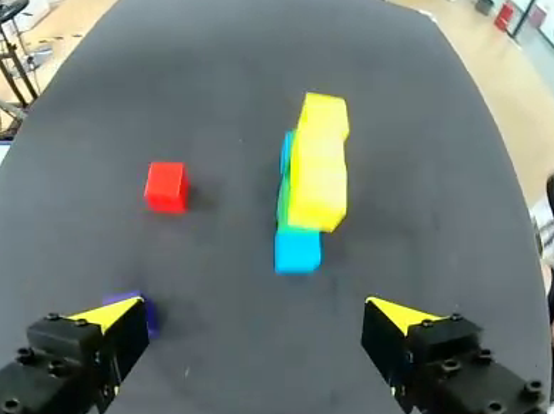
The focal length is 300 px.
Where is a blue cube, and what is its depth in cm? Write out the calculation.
Position in the image: (299, 249)
Edge pixels: (275, 250), (321, 250)
Apparent size = 321 − 275 = 46 px
Physical size ≈ 3.3 cm
Distance from the camera = focal length × physical size / apparent size = 300 × 3.3 / 46 = 21.5 cm
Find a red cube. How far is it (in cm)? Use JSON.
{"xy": [165, 185], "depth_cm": 22.9}
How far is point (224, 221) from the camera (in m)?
0.25
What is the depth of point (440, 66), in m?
0.42
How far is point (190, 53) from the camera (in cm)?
35.9
